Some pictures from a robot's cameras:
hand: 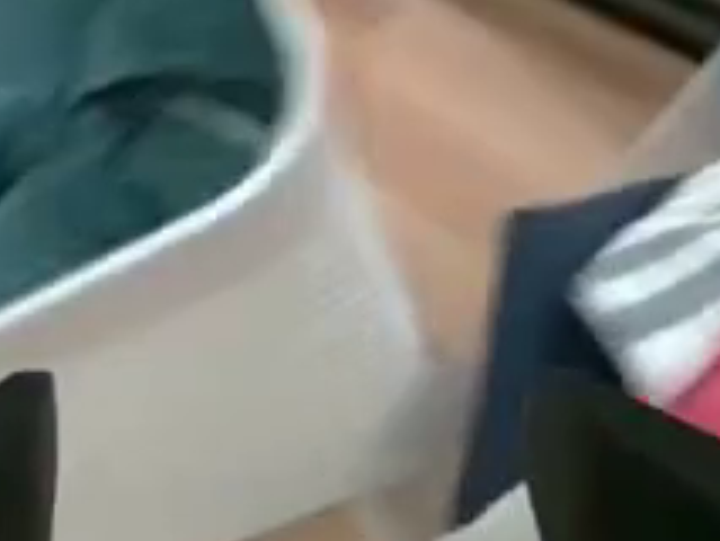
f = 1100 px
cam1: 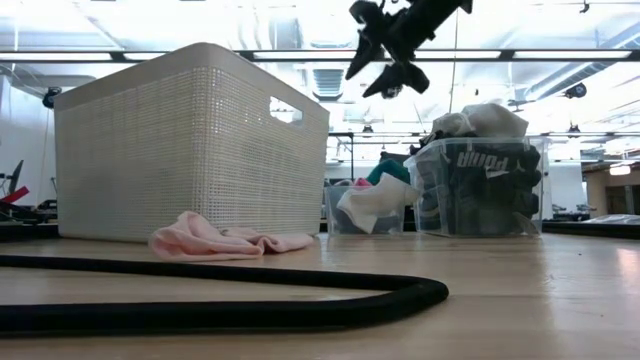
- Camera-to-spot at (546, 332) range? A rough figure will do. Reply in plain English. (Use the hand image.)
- I'd say 28 centimetres.
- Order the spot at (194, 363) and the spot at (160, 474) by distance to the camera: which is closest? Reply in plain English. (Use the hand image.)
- The spot at (194, 363) is in front.
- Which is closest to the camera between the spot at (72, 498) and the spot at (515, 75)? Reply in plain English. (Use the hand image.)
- The spot at (72, 498) is closer.
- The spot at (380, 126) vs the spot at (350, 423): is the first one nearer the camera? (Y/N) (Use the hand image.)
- N
